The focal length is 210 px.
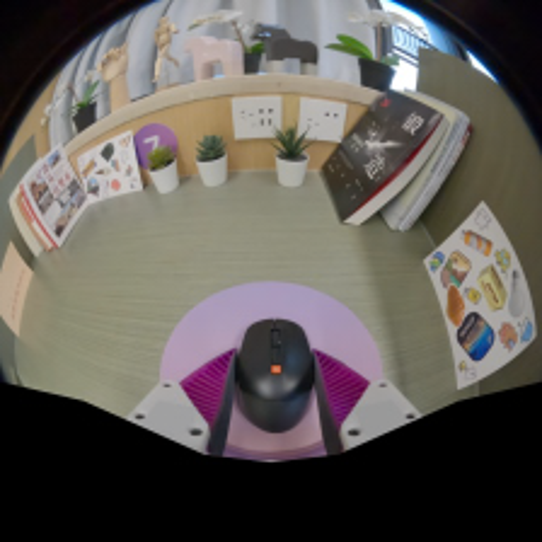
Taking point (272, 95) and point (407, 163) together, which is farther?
point (272, 95)

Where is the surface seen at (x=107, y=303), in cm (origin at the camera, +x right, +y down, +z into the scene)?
(-23.4, 4.8, 23.1)

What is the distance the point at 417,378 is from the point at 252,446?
0.630ft

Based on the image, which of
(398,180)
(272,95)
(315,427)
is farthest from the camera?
(272,95)

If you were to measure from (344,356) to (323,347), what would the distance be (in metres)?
0.026

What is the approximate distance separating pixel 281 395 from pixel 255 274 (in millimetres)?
164

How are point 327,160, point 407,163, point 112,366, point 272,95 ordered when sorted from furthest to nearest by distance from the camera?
point 327,160
point 272,95
point 407,163
point 112,366

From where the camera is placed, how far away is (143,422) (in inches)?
2.25

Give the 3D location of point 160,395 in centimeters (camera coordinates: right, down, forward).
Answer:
(-5.5, 6.3, 8.1)

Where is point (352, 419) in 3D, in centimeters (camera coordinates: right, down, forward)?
(3.4, 6.3, 6.8)

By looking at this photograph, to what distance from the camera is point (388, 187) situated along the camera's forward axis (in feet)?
0.806

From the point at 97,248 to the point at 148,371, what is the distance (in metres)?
0.267

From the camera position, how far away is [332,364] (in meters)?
0.130

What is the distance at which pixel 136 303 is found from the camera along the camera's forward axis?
0.234 m

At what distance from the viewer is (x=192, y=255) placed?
279mm

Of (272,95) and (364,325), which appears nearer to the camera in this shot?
(364,325)

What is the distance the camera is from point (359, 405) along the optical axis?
77mm

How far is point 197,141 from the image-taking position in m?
0.344

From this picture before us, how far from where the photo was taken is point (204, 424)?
0.067 meters

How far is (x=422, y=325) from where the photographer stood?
214 mm

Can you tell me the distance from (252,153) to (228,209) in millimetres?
143

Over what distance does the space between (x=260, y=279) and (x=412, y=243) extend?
26.0cm

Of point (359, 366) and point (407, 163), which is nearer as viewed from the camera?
point (359, 366)
